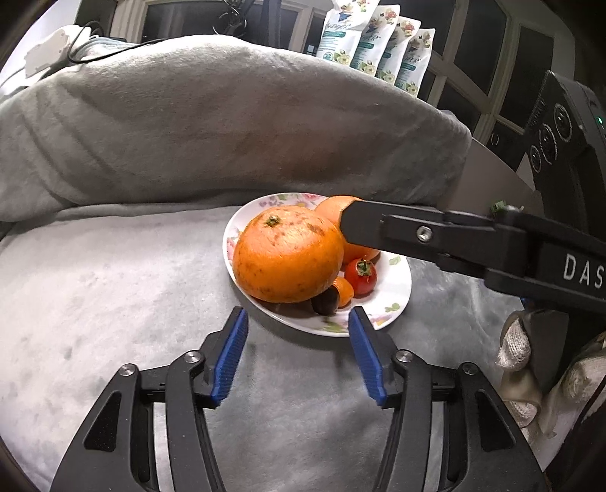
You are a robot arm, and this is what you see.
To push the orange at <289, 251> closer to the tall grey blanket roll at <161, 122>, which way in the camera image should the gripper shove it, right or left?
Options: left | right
left
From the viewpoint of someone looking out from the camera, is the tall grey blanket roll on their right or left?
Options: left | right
left
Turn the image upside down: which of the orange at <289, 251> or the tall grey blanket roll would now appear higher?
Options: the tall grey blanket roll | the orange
the orange
